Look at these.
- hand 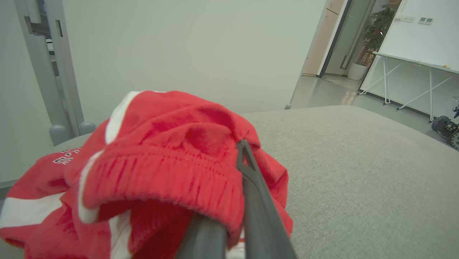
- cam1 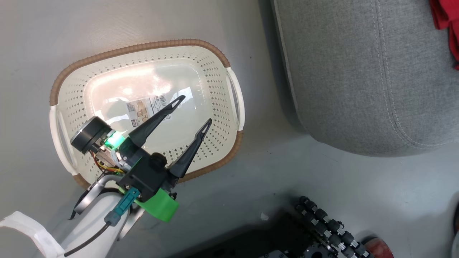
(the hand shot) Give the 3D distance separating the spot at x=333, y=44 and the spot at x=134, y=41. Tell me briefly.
398.5cm
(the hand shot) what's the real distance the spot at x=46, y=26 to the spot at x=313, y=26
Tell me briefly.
The distance is about 96.2cm.
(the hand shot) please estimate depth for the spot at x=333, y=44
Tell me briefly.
Depth: 339.3cm.
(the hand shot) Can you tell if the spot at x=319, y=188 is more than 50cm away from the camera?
No.
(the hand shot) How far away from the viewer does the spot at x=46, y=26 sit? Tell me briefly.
It's 37.7cm away.
